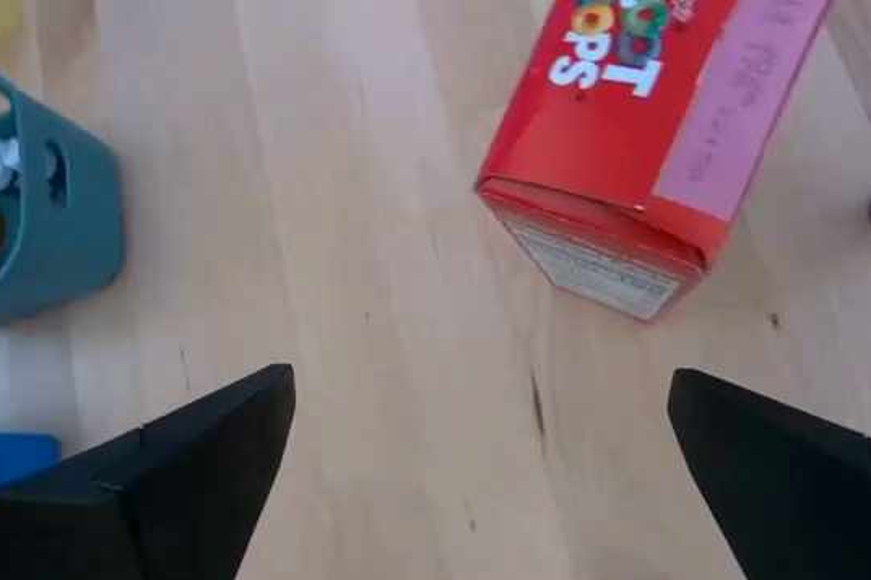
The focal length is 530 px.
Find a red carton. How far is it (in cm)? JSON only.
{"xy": [650, 95], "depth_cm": 8.4}
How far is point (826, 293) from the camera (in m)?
0.18
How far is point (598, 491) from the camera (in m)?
0.19
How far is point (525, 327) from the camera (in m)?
0.21
